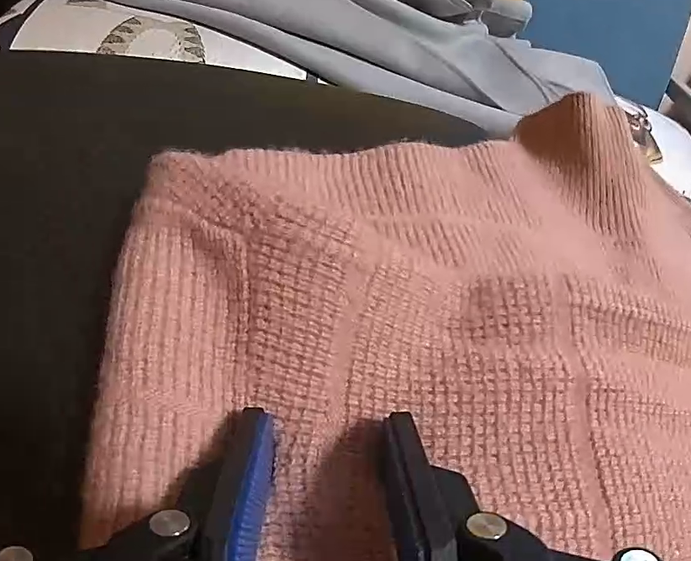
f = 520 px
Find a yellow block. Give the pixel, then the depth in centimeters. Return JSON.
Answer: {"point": null, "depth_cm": null}
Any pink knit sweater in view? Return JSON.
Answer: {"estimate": true}
